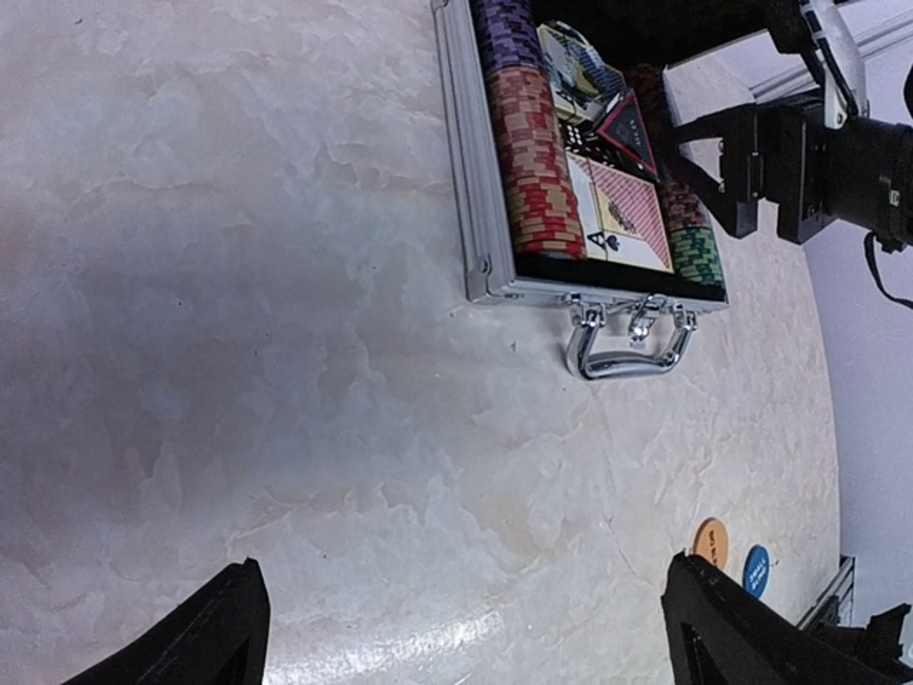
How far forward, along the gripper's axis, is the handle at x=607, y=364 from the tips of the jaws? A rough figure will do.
0.18 m
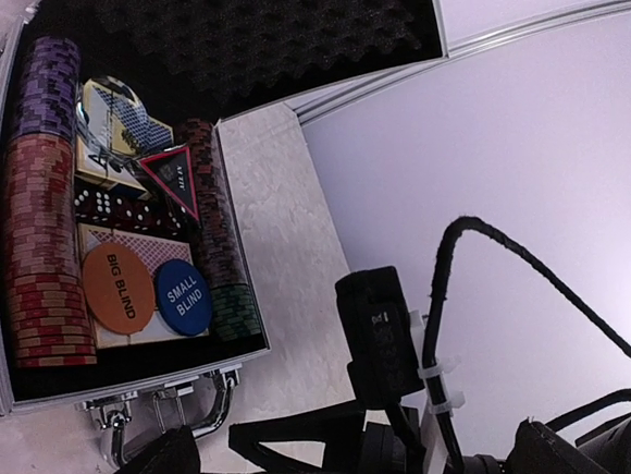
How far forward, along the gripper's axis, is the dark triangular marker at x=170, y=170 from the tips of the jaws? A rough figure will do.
0.17 m
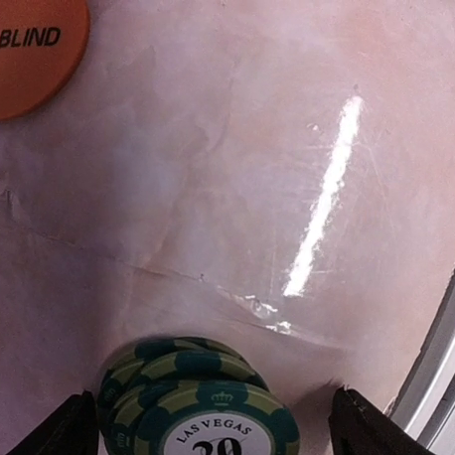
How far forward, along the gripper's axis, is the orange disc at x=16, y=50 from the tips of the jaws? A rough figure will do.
0.03 m
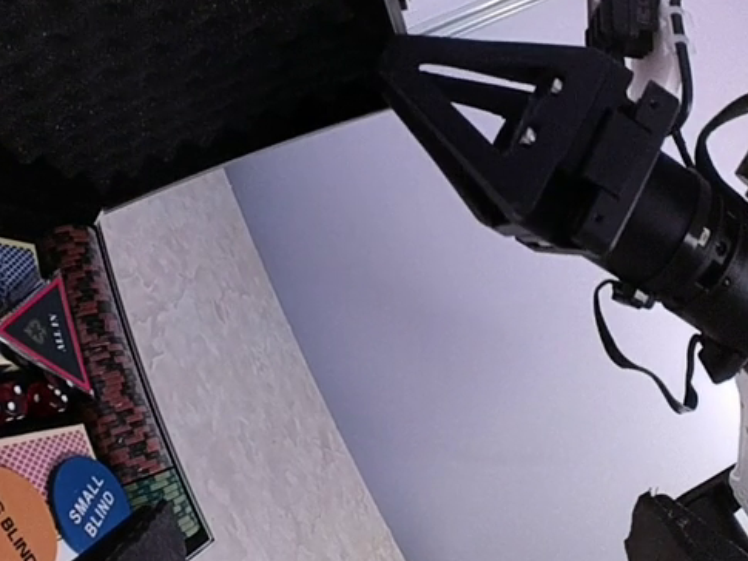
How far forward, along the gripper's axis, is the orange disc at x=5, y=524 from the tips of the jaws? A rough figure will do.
0.03 m
